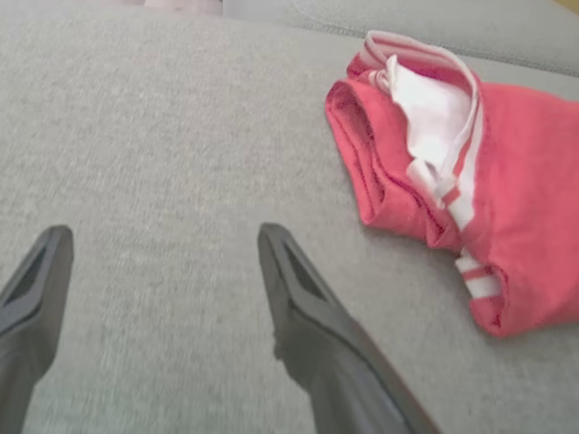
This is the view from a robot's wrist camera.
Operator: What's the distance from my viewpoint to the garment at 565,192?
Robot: Its depth is about 0.217 m.
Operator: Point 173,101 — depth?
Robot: Roughly 0.244 m.
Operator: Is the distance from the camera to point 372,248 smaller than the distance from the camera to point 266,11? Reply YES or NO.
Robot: YES.
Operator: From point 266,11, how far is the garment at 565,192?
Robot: Just about 0.581 m.
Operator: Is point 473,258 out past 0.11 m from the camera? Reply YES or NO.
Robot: YES.
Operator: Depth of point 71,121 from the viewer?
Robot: 0.208 m.
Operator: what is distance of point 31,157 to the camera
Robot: Depth: 0.183 m.
